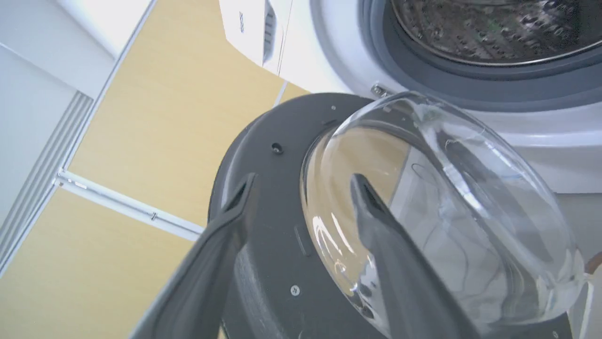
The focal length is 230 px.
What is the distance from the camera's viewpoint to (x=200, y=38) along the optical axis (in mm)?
909

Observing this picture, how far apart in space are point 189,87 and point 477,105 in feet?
2.984

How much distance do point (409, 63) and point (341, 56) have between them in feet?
0.401

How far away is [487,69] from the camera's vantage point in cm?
37.9

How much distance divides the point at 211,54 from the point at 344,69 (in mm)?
704

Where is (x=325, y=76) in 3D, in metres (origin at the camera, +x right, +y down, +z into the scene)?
(0.052, -0.178, 0.455)

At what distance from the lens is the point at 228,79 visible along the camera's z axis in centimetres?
91.3

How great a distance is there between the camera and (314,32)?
1.206 feet

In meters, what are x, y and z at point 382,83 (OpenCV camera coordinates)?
(0.150, -0.150, 0.417)

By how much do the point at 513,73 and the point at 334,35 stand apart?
28.3 centimetres

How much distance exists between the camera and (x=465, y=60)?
0.402m

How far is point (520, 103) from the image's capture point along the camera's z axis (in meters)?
0.326

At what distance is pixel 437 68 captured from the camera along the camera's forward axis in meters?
0.409

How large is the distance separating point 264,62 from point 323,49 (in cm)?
17.9

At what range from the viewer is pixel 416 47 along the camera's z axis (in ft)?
1.335

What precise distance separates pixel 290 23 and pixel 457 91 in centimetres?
30.3

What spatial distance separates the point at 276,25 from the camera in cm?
39.3

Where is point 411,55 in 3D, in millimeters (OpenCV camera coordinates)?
(199, -198, 406)
